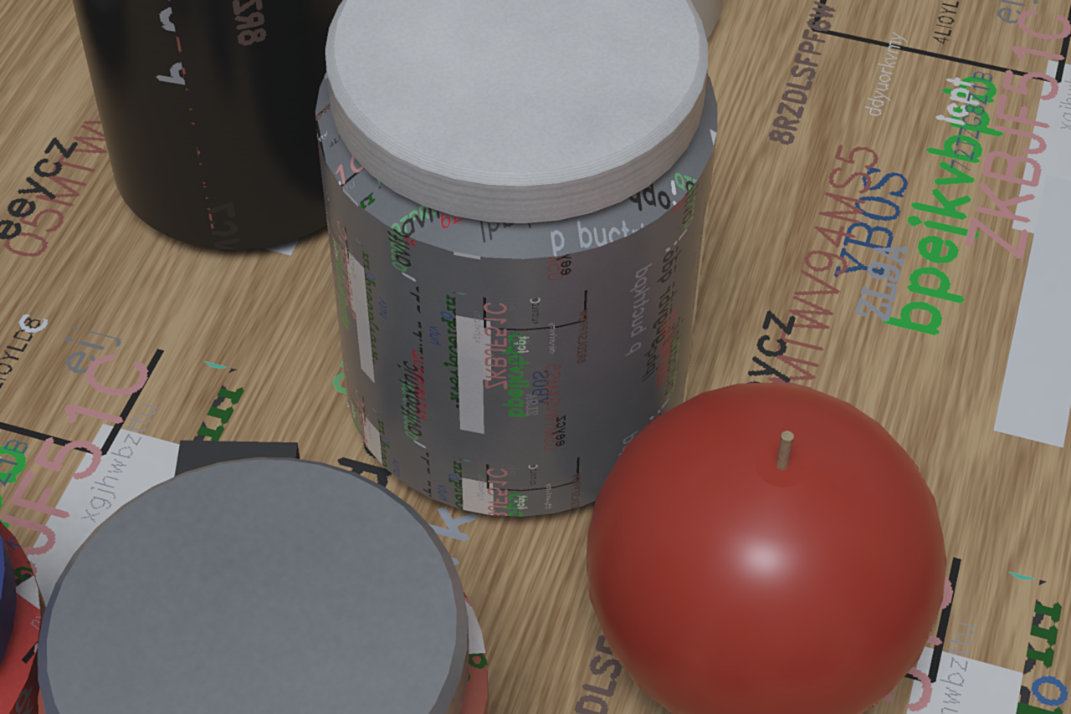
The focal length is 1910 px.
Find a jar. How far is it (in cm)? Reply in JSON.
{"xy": [515, 235], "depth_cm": 39.3}
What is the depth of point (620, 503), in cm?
40.9
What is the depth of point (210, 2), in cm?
45.3
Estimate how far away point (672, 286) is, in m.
0.427
